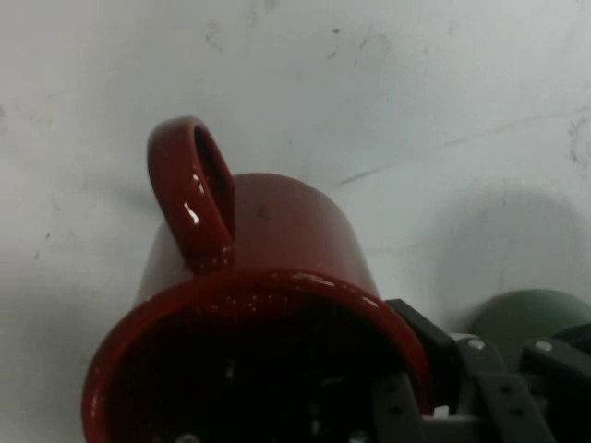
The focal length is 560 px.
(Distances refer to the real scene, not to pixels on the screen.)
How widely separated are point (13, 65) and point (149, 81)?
7.0 centimetres

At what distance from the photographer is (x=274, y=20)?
284 mm

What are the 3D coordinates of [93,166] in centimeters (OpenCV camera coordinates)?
(-10.8, -2.9, 30.0)

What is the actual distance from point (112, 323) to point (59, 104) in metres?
0.122

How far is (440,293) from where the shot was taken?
0.303 m

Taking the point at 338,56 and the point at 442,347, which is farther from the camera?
the point at 338,56

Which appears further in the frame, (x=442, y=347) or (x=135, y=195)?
(x=135, y=195)

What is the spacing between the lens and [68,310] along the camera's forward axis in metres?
0.314

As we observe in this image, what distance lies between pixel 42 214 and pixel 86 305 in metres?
0.056

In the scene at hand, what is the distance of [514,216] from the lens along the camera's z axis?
0.294m

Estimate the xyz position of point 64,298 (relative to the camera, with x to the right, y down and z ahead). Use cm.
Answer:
(-12.9, 4.3, 31.3)

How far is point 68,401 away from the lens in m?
0.323

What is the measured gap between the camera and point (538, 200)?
0.959ft

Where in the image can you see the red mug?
(268,305)

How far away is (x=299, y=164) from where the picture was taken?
0.970 feet

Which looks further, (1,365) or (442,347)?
(1,365)

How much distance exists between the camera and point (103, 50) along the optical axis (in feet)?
0.949

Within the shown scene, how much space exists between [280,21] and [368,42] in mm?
46
